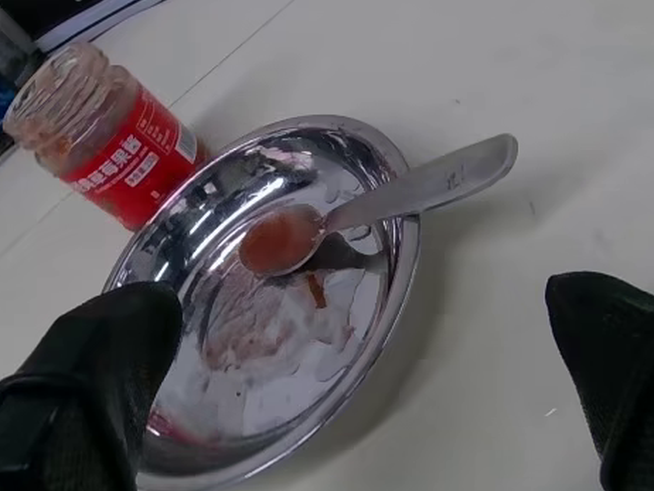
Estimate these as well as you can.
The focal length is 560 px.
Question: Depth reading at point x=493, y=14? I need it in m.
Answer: 0.233

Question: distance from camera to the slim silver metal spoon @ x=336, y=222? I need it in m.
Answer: 0.192

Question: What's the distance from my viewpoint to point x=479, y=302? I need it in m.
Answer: 0.162

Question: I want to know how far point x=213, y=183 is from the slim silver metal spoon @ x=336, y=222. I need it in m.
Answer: 0.073

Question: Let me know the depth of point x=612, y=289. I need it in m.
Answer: 0.087

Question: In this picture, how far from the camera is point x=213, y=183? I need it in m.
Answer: 0.240

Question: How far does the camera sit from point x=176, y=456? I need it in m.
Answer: 0.172

